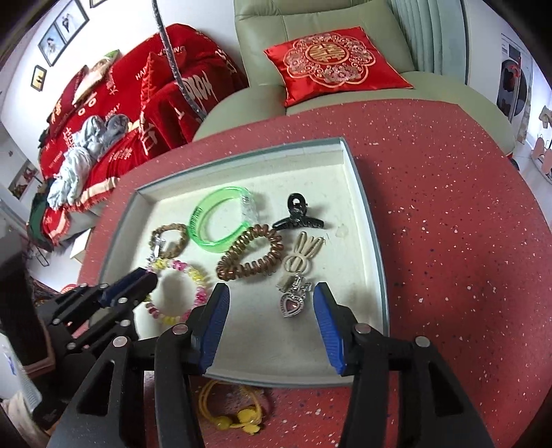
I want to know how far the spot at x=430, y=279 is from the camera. Around 13.1 cm.
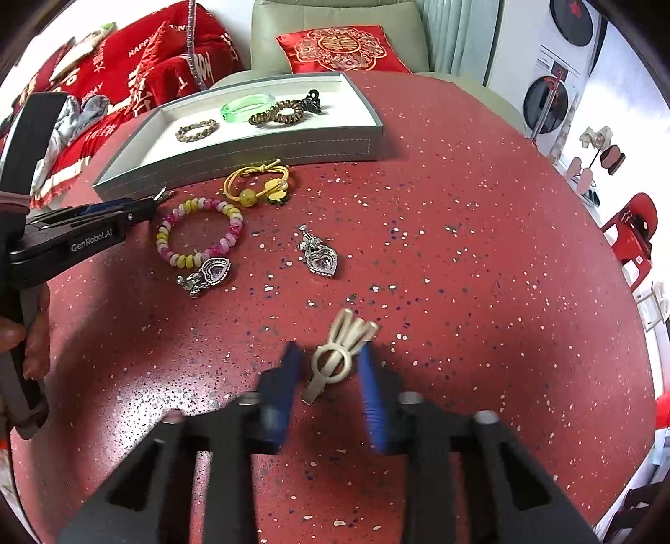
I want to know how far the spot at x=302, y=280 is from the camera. Around 15.1 cm.
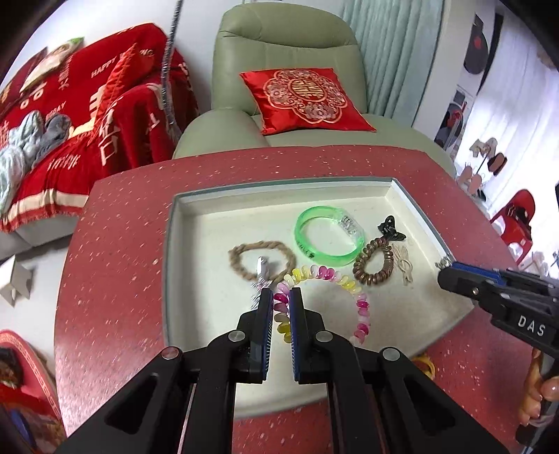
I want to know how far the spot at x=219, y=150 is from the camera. Around 44.8 cm.
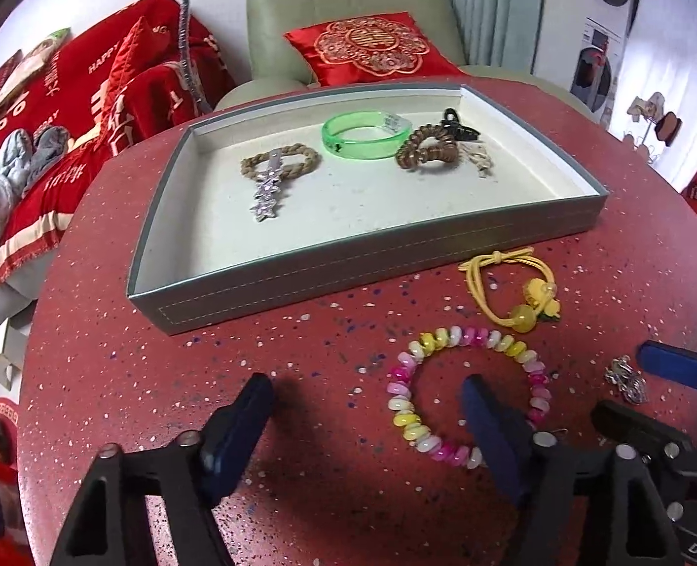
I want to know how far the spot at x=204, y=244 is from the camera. Around 17.9 cm.
